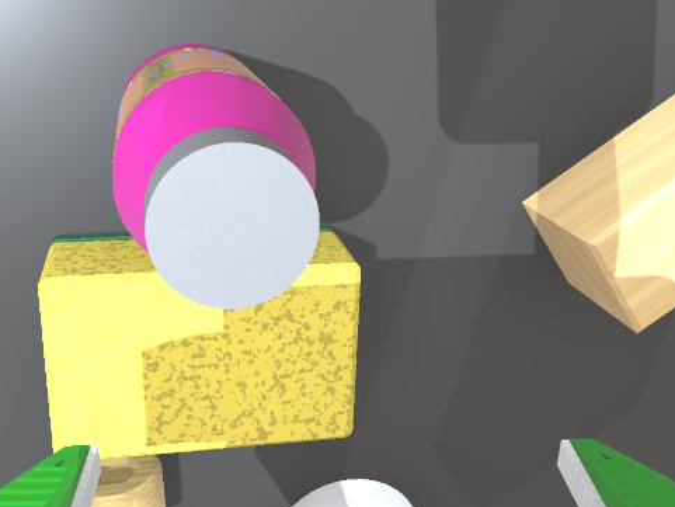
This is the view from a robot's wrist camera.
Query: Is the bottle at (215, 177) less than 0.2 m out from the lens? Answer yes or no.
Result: yes
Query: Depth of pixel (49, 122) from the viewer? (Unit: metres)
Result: Looks like 0.220 m.
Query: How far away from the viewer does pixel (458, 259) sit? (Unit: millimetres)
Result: Depth: 266 mm.
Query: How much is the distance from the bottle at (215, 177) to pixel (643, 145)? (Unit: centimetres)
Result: Estimated: 16.7 cm.
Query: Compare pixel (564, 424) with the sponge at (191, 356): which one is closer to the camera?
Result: The sponge at (191, 356) is closest.
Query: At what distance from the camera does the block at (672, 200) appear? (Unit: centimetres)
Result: The depth is 22.6 cm.
